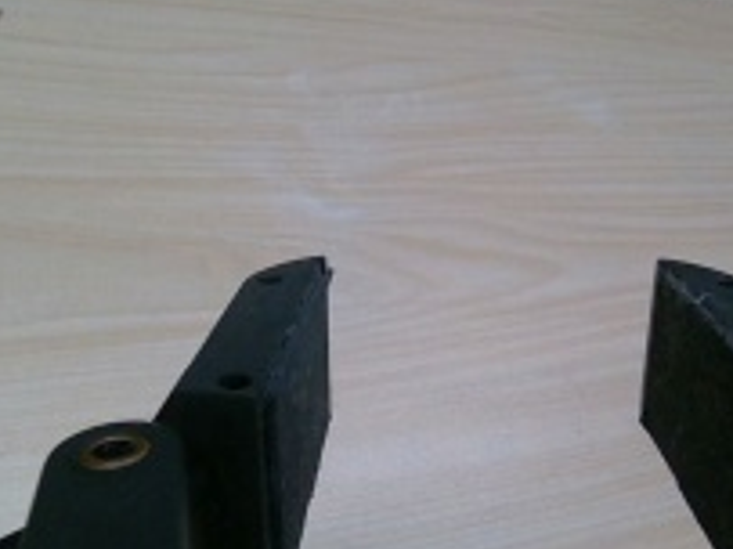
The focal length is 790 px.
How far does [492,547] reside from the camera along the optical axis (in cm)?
20.7

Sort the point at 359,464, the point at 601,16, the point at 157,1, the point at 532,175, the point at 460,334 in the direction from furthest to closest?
the point at 601,16 > the point at 157,1 > the point at 532,175 > the point at 460,334 > the point at 359,464

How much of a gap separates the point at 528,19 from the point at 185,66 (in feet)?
0.665

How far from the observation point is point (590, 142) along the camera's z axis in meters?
0.362

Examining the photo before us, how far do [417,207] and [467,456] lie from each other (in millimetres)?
108

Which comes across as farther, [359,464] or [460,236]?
[460,236]

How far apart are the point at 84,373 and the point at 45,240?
2.04 inches

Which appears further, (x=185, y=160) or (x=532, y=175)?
(x=532, y=175)

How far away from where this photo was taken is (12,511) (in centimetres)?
18.8

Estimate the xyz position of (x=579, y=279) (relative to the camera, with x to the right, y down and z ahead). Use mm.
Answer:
(81, 2, 292)

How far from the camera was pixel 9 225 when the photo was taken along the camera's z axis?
0.248 meters

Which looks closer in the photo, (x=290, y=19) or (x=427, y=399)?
(x=427, y=399)

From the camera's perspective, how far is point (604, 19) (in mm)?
460

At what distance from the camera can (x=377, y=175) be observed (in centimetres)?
30.7

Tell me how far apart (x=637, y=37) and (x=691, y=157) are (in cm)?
11.4

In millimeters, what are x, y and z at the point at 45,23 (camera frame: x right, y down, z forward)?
(-123, -97, 323)

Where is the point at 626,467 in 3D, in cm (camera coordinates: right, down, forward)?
(8.2, 6.0, 23.5)

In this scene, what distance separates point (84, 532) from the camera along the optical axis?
0.064 m

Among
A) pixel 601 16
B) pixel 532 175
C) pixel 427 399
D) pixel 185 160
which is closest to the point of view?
pixel 427 399

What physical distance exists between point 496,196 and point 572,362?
3.29 inches

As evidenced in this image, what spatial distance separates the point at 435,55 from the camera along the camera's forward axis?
1.251ft

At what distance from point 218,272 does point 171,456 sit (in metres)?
0.183

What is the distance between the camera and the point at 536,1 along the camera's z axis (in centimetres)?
45.3
